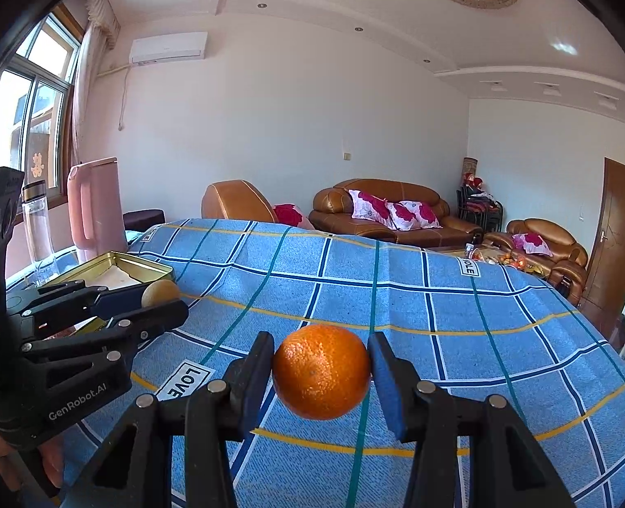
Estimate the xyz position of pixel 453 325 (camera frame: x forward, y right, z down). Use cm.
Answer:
(26.7, 17.4, 8.6)

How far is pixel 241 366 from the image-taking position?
0.286ft

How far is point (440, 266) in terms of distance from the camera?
347mm

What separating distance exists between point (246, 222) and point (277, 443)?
387mm

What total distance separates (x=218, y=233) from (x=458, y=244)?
9.486 ft

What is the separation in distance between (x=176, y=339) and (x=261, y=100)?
264.3 cm

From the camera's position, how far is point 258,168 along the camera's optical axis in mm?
2470

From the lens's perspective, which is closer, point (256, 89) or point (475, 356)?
point (475, 356)

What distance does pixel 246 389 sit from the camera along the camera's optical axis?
73 millimetres

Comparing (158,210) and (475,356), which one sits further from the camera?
(158,210)

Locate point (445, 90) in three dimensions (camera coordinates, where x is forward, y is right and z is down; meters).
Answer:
(3.056, 2.127, -2.737)

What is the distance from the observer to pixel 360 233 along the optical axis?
81.57 inches

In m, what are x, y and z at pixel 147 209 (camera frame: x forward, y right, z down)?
(2.108, -1.655, -0.473)

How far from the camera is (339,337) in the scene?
0.104 meters

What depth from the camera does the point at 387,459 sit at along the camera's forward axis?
0.125m

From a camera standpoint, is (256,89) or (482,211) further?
(482,211)

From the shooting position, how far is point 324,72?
7.711ft

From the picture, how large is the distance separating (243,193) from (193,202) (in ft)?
3.975

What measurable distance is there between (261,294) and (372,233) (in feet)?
6.195

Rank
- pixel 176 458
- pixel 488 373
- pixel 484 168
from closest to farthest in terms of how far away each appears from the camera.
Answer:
pixel 176 458 < pixel 488 373 < pixel 484 168

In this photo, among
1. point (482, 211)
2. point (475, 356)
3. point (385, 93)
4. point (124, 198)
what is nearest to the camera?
point (475, 356)

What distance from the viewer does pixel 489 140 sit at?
3.173m

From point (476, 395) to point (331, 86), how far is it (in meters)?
3.089
